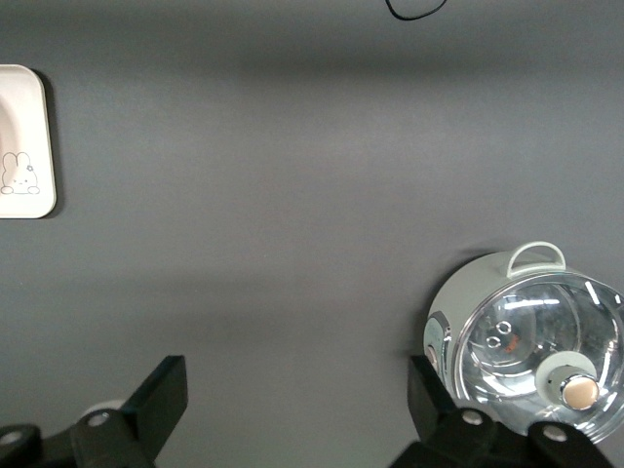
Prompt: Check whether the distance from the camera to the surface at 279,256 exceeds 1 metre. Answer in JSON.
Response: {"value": false}

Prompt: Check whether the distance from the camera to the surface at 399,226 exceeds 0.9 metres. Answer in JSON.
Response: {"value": false}

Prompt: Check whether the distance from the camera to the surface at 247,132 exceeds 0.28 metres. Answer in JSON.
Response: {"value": true}

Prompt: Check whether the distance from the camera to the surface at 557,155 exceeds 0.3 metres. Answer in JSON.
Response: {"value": true}

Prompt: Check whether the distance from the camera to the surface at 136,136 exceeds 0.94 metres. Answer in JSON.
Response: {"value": false}

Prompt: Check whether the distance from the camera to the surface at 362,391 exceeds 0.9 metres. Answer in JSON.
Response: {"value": false}

